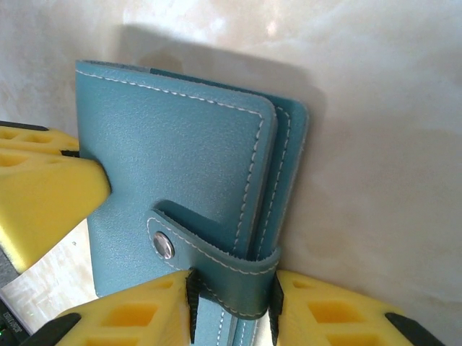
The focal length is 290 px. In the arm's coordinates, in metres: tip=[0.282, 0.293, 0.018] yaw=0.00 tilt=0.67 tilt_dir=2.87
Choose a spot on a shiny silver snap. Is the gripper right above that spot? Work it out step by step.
Shiny silver snap: pixel (164, 247)
Spot straight below the gripper: (233, 283)
Offset right in the picture ≈ -0.021 m
Offset up in the picture ≈ 0.011 m
Picture right, in the arm's axes = (cos(yaw), sin(yaw)) = (cos(0.00), sin(0.00)) = (1.000, 0.000)
Picture up, in the arm's axes = (-sin(yaw), cos(yaw)) = (0.000, 1.000)
Move = offset right × picture right + offset up × picture up = -0.021 × (1.000, 0.000) + 0.011 × (0.000, 1.000) = (-0.021, 0.011) m
New position = tip + move = (0.282, 0.293) + (-0.021, 0.011) = (0.261, 0.304) m
Length of the move = √((-0.021)² + 0.011²) = 0.024 m
Lined up (within 0.02 m)? 0.024 ≥ 0.02, so no
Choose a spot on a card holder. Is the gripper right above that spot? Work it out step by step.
Card holder: pixel (174, 166)
Spot straight below the gripper: (233, 283)
Offset right in the picture ≈ -0.016 m
Offset up in the picture ≈ 0.039 m
Picture right, in the arm's axes = (cos(yaw), sin(yaw)) = (cos(0.00), sin(0.00)) = (1.000, 0.000)
Picture up, in the arm's axes = (-sin(yaw), cos(yaw)) = (0.000, 1.000)
Move = offset right × picture right + offset up × picture up = -0.016 × (1.000, 0.000) + 0.039 × (0.000, 1.000) = (-0.016, 0.039) m
New position = tip + move = (0.282, 0.293) + (-0.016, 0.039) = (0.266, 0.332) m
Length of the move = √((-0.016)² + 0.039²) = 0.042 m
Lined up (within 0.02 m)? 0.042 ≥ 0.02, so no
